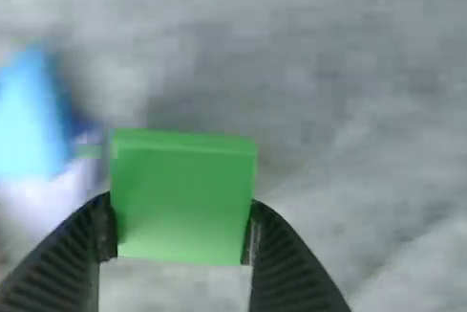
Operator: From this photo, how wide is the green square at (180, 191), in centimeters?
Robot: Around 3.7 centimeters.
